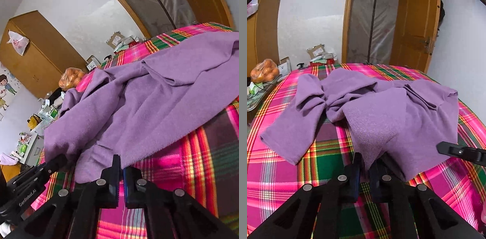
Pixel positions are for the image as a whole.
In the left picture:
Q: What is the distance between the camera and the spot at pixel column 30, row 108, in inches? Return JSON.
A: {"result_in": 62.4}
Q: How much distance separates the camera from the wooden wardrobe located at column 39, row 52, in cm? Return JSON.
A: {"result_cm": 104.8}
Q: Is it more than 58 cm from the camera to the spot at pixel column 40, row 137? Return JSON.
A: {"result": true}
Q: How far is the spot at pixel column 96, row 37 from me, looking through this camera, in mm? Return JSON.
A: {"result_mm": 1381}
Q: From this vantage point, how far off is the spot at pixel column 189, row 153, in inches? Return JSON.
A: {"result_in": 4.4}
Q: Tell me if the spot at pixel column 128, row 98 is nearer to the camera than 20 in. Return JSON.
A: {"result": true}
